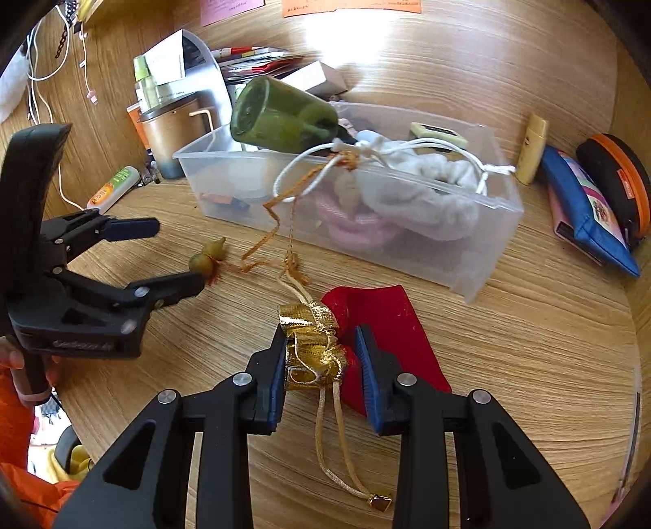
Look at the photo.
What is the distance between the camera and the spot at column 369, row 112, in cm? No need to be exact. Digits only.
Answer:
23
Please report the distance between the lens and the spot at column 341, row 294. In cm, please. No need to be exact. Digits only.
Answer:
13
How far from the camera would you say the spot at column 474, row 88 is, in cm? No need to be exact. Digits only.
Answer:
23
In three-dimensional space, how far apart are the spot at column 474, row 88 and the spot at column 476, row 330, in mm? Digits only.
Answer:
320
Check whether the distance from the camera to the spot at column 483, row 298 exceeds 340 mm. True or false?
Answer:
false
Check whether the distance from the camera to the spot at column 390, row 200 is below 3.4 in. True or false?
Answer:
false
